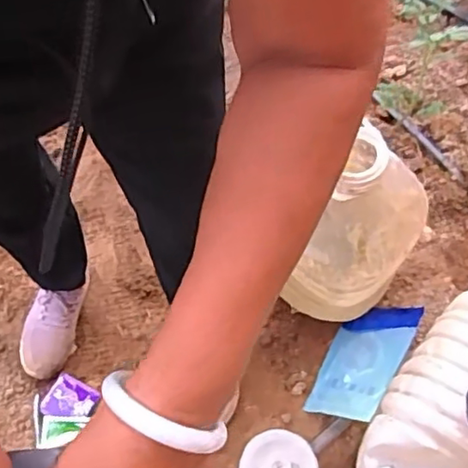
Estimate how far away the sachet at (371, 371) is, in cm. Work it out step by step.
Opposite edges: (304, 410), (422, 307)
Actual span ≈ 28.1 cm
Span in pixels = √((422 - 304)² + (410 - 307)²) = 157 px
Focal length ≈ 610 px
Distance from the camera = focal length · actual span / span in pixels = 610 · 28.1 / 157 = 109.2 cm
